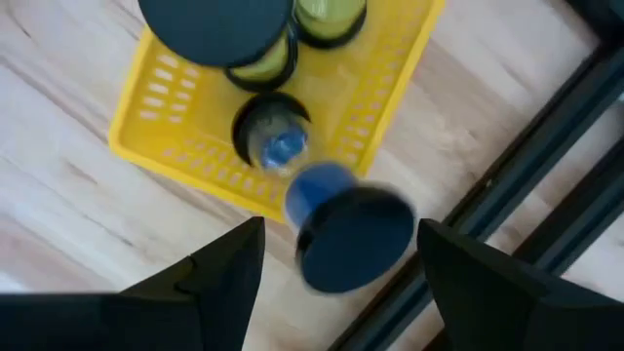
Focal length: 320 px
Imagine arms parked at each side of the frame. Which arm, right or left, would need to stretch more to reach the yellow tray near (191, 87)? right
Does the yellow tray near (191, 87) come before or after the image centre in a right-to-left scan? after
